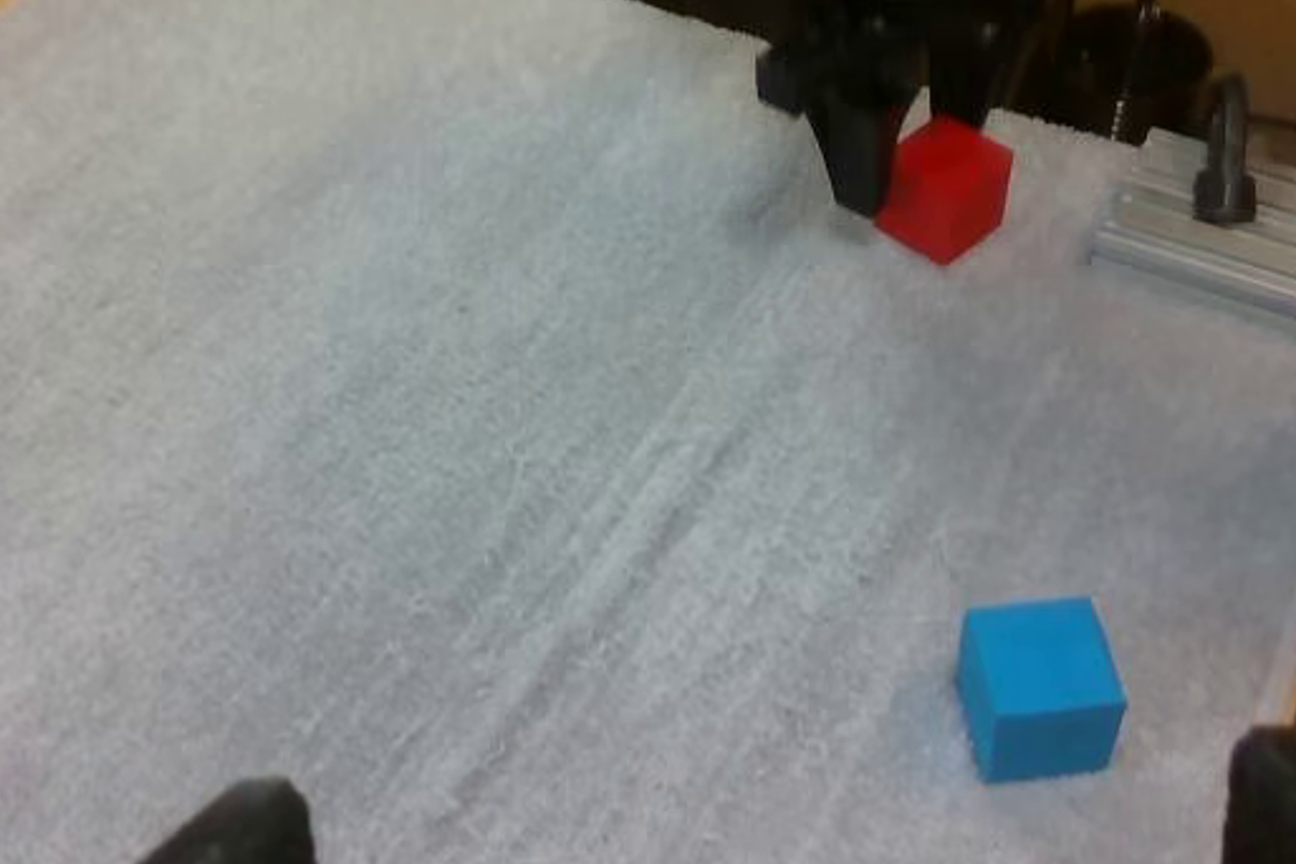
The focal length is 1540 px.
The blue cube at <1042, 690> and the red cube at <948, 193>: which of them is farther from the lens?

The red cube

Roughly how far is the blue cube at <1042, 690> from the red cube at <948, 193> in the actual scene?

20.1 centimeters

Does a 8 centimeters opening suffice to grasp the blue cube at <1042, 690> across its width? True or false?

True

